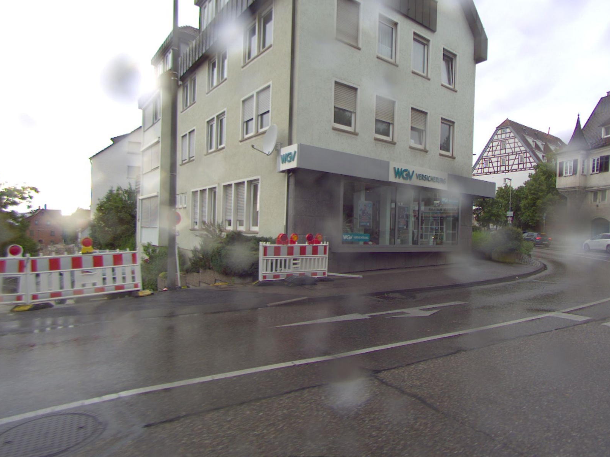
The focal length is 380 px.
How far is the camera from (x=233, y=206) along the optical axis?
1496 cm

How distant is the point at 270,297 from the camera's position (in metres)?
10.1

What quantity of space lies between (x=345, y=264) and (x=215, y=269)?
4242mm

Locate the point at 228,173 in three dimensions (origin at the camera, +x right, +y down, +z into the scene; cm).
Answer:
(-302, -210, 1511)

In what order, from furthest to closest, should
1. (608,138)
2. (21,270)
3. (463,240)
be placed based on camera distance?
(608,138) > (463,240) > (21,270)

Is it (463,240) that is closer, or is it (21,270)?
(21,270)

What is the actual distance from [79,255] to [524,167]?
6898 cm

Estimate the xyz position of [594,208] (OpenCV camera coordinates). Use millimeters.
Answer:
(27821, -1821, 35134)

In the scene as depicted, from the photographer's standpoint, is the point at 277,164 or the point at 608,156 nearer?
the point at 277,164

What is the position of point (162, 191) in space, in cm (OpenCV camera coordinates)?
(-810, -200, 2164)

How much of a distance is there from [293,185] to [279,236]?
66.8 inches

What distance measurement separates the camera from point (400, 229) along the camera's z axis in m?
14.6

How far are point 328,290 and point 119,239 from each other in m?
29.7

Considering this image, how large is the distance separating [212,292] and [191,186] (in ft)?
36.8

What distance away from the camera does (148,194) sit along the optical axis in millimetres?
22711

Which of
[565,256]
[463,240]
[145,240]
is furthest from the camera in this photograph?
[565,256]

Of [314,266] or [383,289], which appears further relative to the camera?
[314,266]

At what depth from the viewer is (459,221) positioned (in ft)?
53.2

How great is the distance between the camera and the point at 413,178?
44.4 feet

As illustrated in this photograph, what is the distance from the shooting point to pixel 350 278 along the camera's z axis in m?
11.0

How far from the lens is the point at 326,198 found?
1087 cm

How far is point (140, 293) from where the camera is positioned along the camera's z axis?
8842 millimetres

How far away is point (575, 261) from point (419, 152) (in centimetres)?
3295
